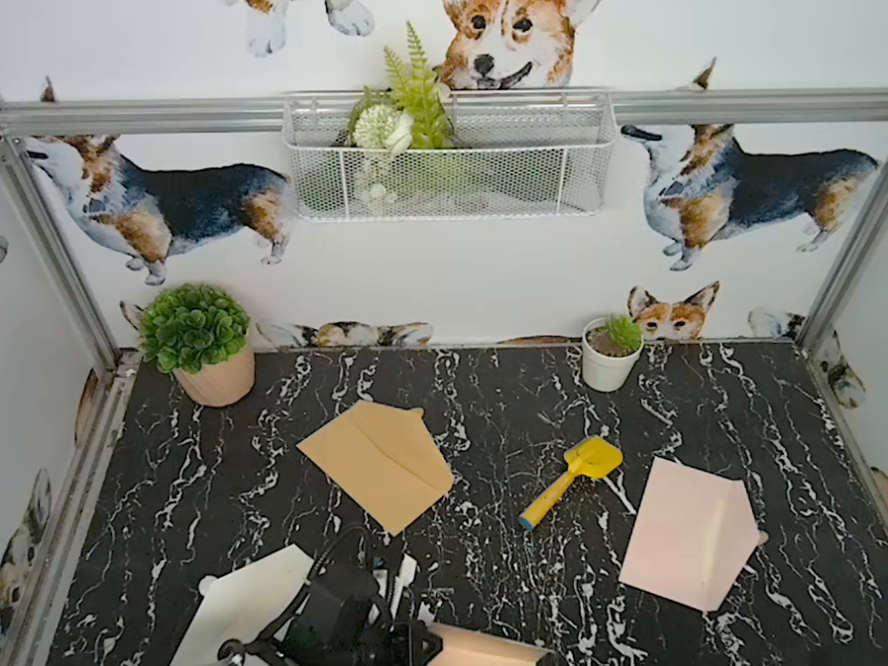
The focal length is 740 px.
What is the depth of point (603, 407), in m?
1.16
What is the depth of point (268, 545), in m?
1.01
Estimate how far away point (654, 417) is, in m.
1.16
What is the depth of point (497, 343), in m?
1.28
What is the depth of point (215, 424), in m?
1.15
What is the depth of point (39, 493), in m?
1.06
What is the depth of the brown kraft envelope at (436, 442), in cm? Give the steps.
True size ≈ 12.3 cm
Endpoints: (417, 406), (456, 477)
Size in the image = sqrt((456 - 417)^2 + (477 - 406)^2) = 81 px
Distance = focal length * true size / size in the image = 740 * 12.3 / 81 = 112.4 cm
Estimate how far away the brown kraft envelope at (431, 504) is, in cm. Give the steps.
True size ≈ 10.7 cm
Endpoints: (406, 532), (456, 477)
Size in the image = sqrt((456 - 406)^2 + (532 - 477)^2) = 74 px
Distance = focal length * true size / size in the image = 740 * 10.7 / 74 = 107.0 cm
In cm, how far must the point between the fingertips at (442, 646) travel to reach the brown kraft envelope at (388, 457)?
31.1
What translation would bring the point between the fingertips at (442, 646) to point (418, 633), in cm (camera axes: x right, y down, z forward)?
-2.7, -4.2, -9.0
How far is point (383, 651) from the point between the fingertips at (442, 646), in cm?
12.1
